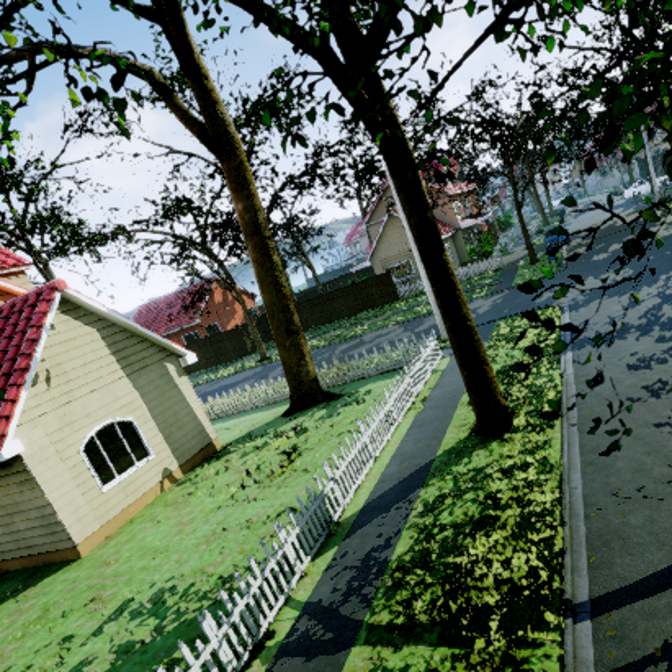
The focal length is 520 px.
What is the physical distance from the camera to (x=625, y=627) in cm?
527

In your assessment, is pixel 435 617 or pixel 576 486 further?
pixel 576 486

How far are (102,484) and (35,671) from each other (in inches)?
227

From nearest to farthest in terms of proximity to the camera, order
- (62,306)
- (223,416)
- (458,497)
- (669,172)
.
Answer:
(669,172)
(458,497)
(62,306)
(223,416)

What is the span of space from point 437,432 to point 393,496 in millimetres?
2759

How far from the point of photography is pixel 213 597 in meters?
9.28

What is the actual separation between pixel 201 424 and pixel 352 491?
896 cm

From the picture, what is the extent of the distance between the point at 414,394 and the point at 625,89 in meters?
12.4

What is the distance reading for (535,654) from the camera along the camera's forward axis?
5451 millimetres

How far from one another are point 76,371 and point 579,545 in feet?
44.5

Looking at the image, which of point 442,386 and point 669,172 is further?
point 442,386

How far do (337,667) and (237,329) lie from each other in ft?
121

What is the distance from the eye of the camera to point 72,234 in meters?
32.1

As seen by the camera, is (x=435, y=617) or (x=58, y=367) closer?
(x=435, y=617)

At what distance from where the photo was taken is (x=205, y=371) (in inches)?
1728

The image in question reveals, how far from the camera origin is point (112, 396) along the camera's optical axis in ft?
52.5

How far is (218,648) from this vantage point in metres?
7.00

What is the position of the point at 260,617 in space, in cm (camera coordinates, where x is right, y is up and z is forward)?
(-110, -427, 780)

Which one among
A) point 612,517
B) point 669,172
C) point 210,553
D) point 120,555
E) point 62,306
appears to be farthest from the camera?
point 62,306

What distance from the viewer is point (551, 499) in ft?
26.7

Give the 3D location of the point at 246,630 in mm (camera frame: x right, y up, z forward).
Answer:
(-1267, -4283, 7486)

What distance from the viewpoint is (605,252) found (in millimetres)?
27692

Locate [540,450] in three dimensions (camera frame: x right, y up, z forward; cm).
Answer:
(410, -231, 982)
